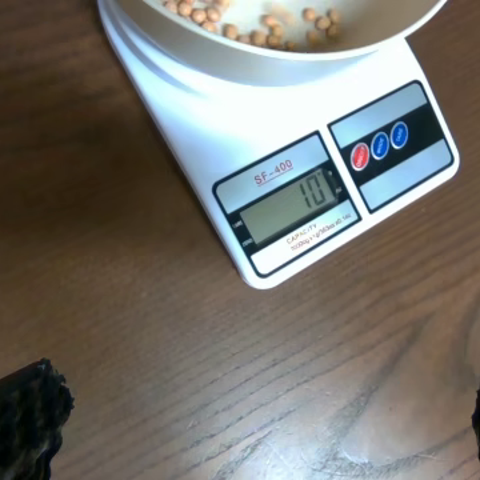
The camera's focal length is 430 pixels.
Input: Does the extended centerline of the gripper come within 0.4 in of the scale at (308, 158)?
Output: no
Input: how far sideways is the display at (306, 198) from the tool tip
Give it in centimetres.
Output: 1.7 cm right
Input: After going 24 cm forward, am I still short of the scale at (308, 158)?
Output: no
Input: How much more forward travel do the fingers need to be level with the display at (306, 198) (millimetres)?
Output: 147 mm
